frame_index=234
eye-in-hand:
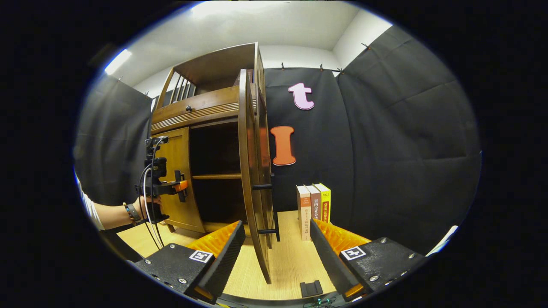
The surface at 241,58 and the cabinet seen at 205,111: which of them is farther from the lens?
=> The surface at 241,58
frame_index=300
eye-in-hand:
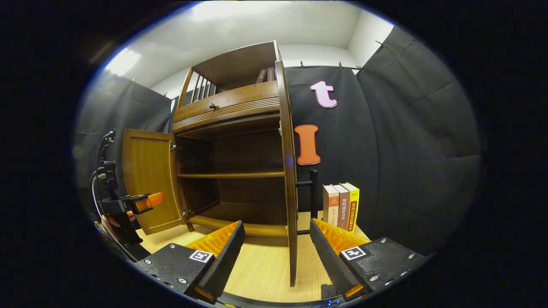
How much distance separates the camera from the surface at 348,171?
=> 93.3 centimeters
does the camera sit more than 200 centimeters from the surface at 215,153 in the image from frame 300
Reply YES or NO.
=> NO
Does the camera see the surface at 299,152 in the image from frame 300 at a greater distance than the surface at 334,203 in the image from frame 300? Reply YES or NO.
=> YES
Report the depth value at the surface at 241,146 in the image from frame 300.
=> 91.3 centimeters
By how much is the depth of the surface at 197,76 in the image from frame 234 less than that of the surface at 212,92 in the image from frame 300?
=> 25.4 centimeters
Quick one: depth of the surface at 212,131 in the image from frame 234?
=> 61.4 centimeters
